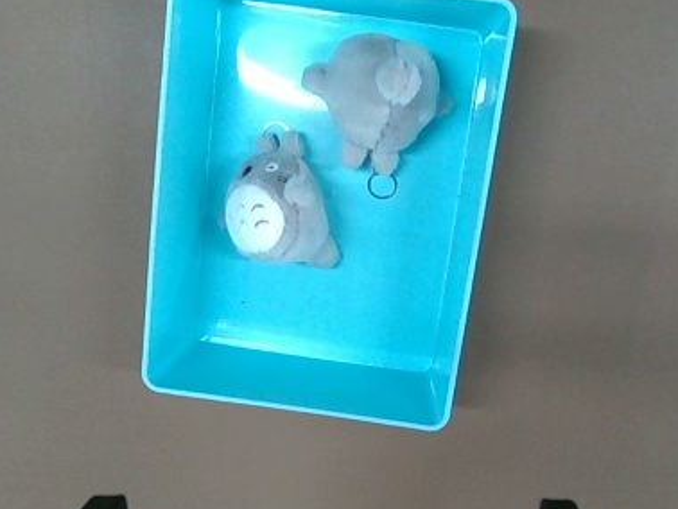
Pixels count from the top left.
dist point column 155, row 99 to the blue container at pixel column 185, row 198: 10 centimeters
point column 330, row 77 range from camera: 54 centimeters
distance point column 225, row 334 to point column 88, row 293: 13 centimeters
